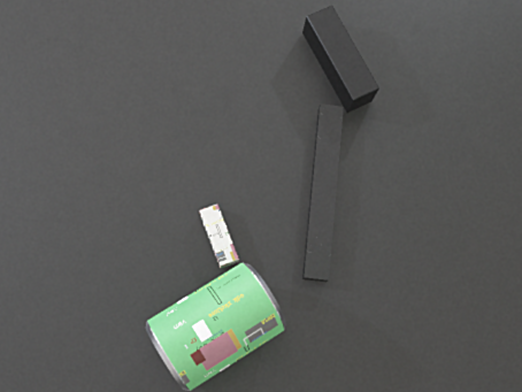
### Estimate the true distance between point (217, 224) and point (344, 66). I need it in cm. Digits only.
20.8

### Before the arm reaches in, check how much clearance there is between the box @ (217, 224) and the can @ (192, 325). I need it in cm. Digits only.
1.4

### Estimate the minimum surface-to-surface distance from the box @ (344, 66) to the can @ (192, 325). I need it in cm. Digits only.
20.2

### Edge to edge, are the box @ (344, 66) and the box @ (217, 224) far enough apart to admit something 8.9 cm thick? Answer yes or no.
yes

